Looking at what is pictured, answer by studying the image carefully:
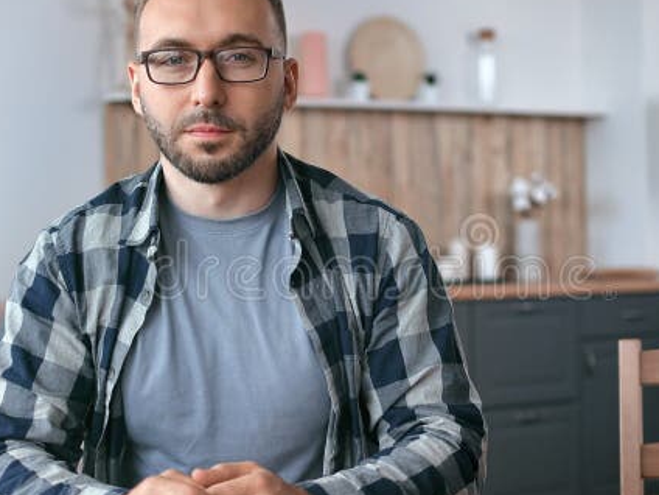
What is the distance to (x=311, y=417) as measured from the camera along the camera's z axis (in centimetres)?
153

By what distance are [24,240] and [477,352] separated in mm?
1577

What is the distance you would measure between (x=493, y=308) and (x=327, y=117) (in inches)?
37.3

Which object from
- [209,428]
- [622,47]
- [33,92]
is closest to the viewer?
[209,428]

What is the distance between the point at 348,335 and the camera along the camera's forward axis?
1541 millimetres

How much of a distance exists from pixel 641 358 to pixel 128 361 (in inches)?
28.2

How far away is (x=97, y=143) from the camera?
168 inches

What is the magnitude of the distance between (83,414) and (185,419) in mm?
126

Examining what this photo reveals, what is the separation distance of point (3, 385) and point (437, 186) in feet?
11.5

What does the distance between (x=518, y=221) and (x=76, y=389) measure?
361 centimetres

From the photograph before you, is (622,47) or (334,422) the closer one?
(334,422)

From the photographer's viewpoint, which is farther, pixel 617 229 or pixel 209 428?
pixel 617 229

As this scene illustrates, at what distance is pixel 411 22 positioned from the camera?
4844 millimetres

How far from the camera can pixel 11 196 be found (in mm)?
4163

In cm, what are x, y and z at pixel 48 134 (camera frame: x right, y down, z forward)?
(-94, -38, 421)

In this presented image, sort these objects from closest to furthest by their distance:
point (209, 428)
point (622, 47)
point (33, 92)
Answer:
point (209, 428)
point (33, 92)
point (622, 47)

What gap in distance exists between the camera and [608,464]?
455cm

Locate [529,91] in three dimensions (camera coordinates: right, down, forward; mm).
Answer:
(819, -641, 5091)

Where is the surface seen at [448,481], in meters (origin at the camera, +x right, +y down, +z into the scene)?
(0.13, 0.26, 1.40)

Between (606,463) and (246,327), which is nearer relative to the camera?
(246,327)

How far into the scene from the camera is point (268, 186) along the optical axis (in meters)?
1.64

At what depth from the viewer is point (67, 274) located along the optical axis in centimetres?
152

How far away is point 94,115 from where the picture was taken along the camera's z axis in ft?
14.0
